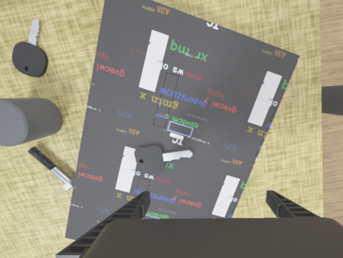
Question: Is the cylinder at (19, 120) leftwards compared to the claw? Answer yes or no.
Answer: yes

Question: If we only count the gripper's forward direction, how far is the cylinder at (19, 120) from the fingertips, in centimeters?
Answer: around 1.3cm

